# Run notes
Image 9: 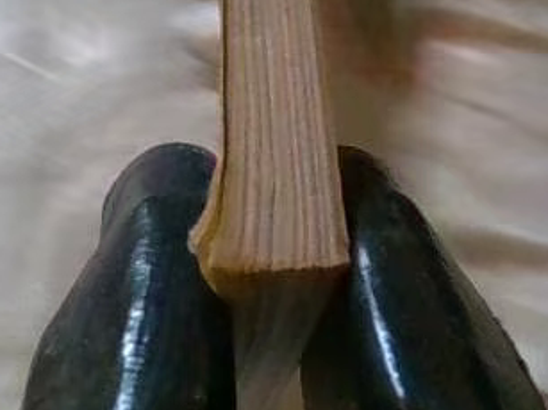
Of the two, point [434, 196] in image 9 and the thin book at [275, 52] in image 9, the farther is point [434, 196] in image 9.
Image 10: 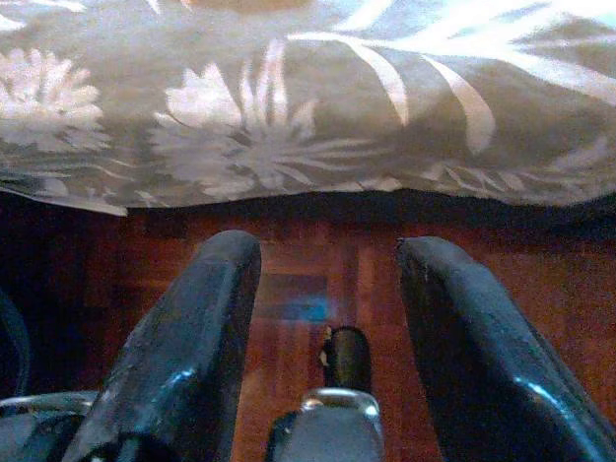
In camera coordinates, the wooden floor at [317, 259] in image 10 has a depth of 69.0 centimeters.
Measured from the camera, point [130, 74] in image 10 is 28.5 centimeters away.
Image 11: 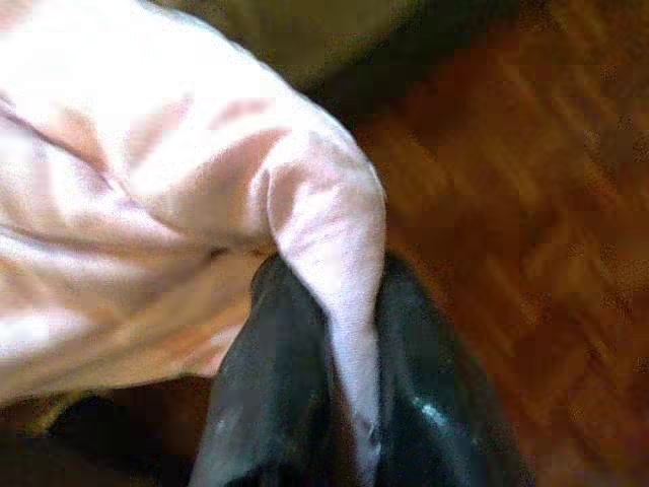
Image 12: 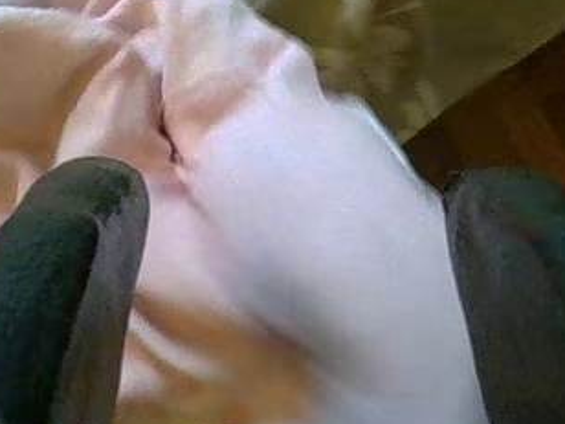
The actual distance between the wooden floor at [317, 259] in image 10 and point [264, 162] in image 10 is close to 35.9 centimeters.
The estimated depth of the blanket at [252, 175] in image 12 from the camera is 19.7 centimeters.
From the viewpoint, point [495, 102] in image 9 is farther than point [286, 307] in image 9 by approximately 40.9 centimeters.
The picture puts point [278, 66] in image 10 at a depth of 27.6 centimeters.
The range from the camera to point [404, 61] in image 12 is 32.6 centimeters.
